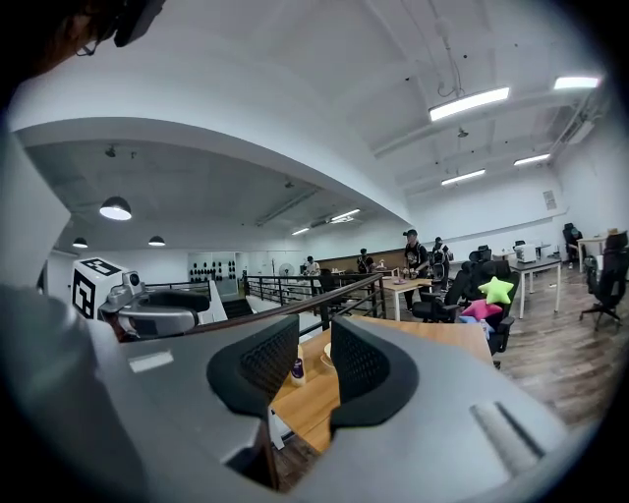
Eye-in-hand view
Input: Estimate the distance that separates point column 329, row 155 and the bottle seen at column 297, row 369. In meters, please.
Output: 1.95 meters
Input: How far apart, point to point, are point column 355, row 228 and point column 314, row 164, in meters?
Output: 5.49 meters
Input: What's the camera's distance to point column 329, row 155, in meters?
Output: 1.62 meters
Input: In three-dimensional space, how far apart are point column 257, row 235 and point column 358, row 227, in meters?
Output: 4.52 meters
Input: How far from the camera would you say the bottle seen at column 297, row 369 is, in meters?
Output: 0.48 meters
